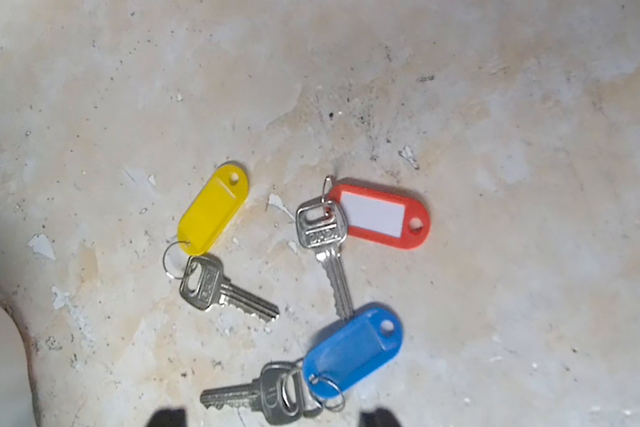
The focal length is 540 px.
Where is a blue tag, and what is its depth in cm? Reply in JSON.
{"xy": [358, 350], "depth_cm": 24.1}
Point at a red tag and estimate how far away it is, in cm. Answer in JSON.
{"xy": [390, 219], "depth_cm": 24.4}
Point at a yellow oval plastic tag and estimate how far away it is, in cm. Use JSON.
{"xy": [224, 192], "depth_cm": 27.2}
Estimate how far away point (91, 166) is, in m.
0.304
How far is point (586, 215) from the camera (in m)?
0.222
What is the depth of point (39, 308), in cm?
30.4
